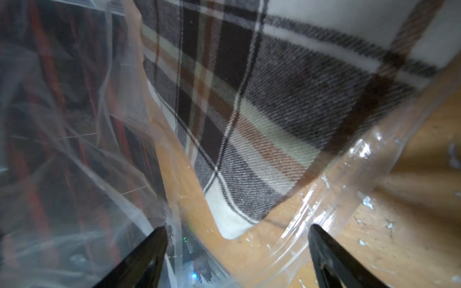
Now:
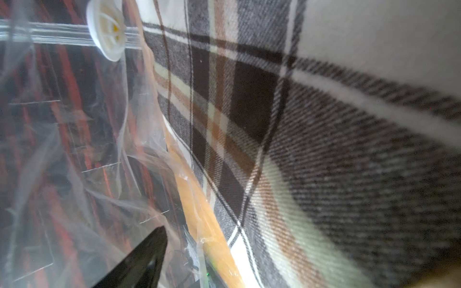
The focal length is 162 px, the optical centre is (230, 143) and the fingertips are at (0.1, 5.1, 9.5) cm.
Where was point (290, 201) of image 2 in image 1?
[267, 121]
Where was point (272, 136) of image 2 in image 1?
[248, 81]
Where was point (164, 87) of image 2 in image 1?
[152, 51]
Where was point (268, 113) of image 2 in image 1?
[245, 63]
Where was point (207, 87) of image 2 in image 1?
[195, 47]
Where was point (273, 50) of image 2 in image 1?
[251, 10]
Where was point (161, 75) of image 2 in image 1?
[149, 38]
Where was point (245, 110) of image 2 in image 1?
[227, 63]
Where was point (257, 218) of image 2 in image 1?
[236, 150]
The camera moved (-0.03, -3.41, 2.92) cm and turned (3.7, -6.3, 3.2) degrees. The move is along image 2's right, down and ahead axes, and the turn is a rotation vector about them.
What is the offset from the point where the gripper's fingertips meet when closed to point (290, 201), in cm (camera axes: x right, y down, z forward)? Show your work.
Match in image 1: (267, 121)
Lens distortion: small, but non-square pixels can throw off triangulation
Estimated depth ≈ 9.6 cm
Right of the camera ≈ 3.6 cm
Down from the camera ≈ 3.2 cm
From the fingertips = (right, down, depth) - fingertips = (3.6, 3.2, 9.6) - (0.1, 5.1, 9.5) = (3.5, -1.9, 0.1) cm
Between the fingers? maybe
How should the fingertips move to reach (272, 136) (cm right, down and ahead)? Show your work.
Match in image 1: (248, 81)
Lens distortion: small, but non-square pixels can throw off triangulation
Estimated depth ≈ 10.0 cm
Right of the camera = (x - centre x) × depth / focal length = (272 - 230) × 10.0 / 162 = 2.6 cm
Down from the camera = (y - centre y) × depth / focal length = (136 - 143) × 10.0 / 162 = -0.4 cm
From the fingertips = (right, down, depth) - fingertips = (2.6, -0.4, 10.0) - (0.1, 5.1, 9.5) = (2.5, -5.5, 0.5) cm
Between the fingers? no
